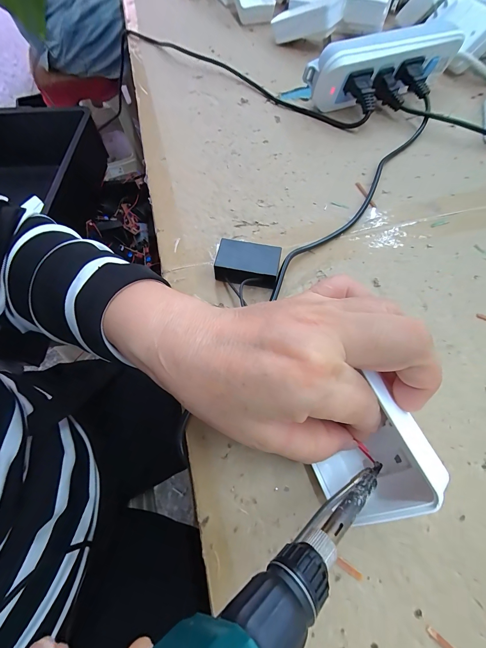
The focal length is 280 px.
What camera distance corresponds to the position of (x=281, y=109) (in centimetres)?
33.8

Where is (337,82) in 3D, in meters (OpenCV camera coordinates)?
(0.100, -0.254, 0.299)

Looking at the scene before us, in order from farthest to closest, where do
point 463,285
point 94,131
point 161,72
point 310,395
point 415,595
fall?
1. point 94,131
2. point 161,72
3. point 463,285
4. point 415,595
5. point 310,395

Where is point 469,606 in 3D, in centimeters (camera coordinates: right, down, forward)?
(11.1, 13.9, 13.9)

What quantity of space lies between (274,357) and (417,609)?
0.487 ft

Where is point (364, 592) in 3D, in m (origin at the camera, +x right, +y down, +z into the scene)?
(0.061, 0.135, 0.143)

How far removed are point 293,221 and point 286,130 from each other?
144 mm

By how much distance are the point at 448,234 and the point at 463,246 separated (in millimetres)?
17

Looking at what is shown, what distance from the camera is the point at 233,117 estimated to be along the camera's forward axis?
0.334 metres

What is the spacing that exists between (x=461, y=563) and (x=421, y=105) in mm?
428

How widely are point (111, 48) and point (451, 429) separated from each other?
51.71 inches

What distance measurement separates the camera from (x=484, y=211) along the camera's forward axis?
0.258 m

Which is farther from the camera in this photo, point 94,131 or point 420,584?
point 94,131

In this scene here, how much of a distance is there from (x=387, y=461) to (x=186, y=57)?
523 mm

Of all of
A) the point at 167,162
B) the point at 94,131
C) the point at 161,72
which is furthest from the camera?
the point at 94,131

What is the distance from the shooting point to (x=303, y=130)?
32.2cm

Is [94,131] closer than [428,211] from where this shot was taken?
No

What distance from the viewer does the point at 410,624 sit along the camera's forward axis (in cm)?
13.7

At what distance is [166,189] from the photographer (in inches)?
10.80

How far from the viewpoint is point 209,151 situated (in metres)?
0.305

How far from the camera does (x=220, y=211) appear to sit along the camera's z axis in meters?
0.260

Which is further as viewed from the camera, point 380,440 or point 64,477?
point 64,477

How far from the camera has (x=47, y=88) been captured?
1017 mm
